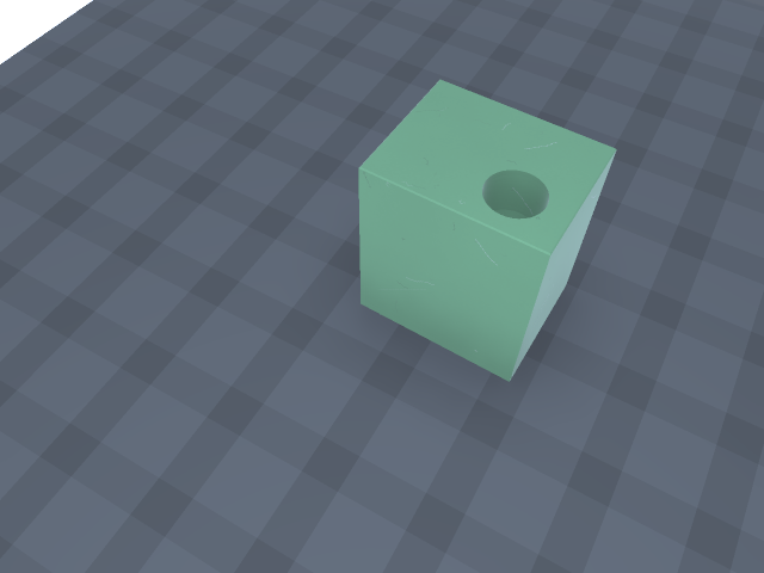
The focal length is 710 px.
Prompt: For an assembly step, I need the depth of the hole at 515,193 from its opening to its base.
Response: about 2.0cm

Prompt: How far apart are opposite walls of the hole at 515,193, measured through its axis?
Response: about 2.2cm

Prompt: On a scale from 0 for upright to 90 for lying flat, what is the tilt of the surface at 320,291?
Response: about 90°

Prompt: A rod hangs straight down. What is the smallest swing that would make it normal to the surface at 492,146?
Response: about 0°

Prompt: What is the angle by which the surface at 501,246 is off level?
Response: about 90°

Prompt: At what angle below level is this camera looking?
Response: about 54°

